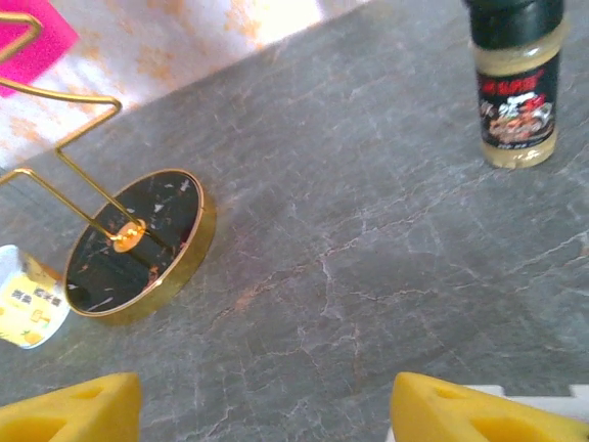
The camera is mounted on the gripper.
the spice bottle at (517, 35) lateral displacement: Right 11cm.
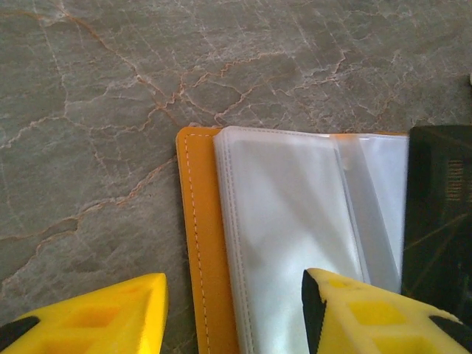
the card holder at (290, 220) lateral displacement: Right 2cm.
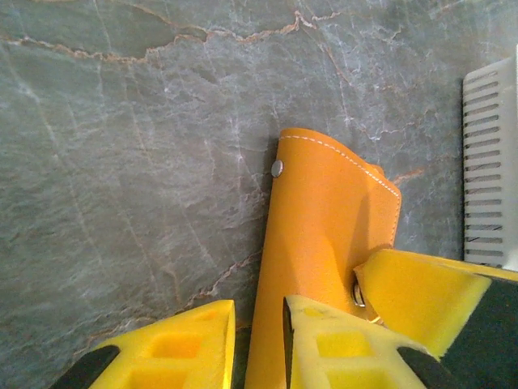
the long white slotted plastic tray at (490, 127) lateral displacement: Right 18cm.
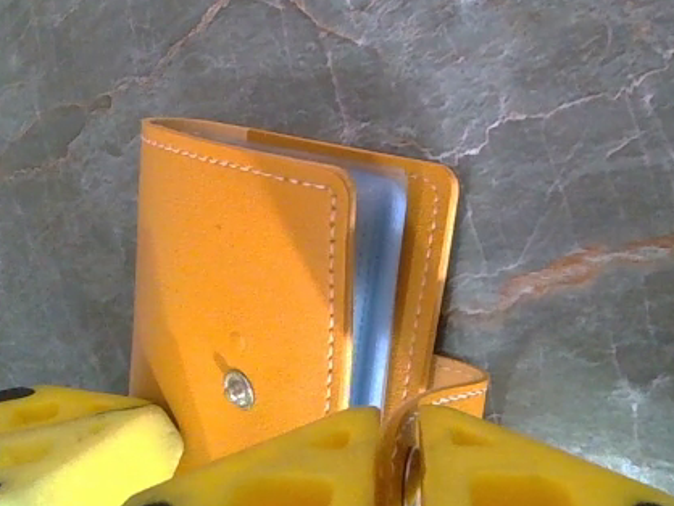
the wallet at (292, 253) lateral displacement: Left 2cm.
